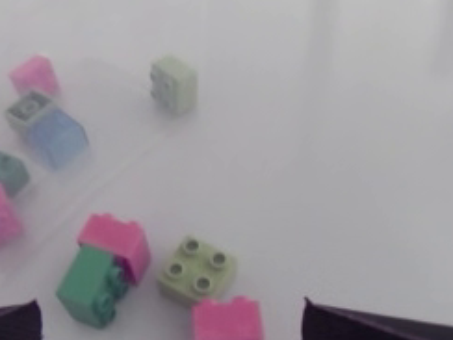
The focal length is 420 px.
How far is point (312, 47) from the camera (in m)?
0.36
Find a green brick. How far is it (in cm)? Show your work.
Location: (197, 274)
Edges: (182, 304), (211, 246)
Apparent size = √((211 - 182)² + (304 - 246)²) = 65 px
Actual size ≈ 3.4 cm
Depth = focal length × actual size / apparent size = 420 × 3.4 / 65 = 22.0 cm
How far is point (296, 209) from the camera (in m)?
0.25
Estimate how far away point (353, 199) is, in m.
0.25
